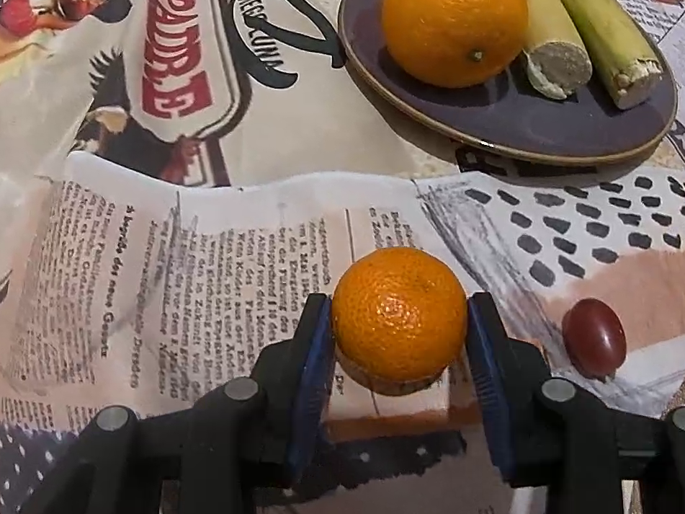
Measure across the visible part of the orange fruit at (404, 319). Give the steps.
Physical size ≈ 3.4 cm
Opposite edges: (332, 324), (466, 316)
Size in pixels = sqrt((466 - 332)^2 + (324 - 316)^2) = 134 px
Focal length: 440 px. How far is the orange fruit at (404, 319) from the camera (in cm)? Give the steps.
Distance from the camera = focal length * physical size / size in pixels = 440 * 3.4 / 134 = 11.2 cm
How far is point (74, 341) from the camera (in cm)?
10.8
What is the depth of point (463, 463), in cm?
11.4
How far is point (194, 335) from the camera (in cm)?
13.1
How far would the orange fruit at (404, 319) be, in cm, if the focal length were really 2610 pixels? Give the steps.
Distance from the camera = focal length * physical size / size in pixels = 2610 * 3.4 / 134 = 66.2 cm
